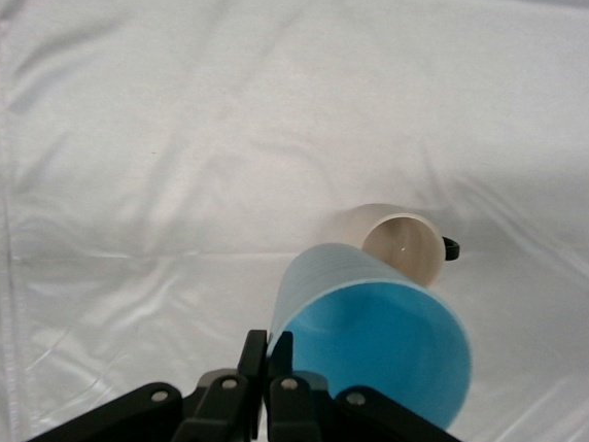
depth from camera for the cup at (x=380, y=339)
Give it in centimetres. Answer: about 20.8 centimetres
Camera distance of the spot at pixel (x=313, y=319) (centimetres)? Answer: about 22.6 centimetres
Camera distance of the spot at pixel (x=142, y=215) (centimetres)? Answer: about 45.5 centimetres
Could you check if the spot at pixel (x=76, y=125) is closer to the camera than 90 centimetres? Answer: yep
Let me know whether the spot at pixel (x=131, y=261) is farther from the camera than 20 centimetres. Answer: yep
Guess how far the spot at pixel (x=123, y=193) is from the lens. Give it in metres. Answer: about 0.448 metres
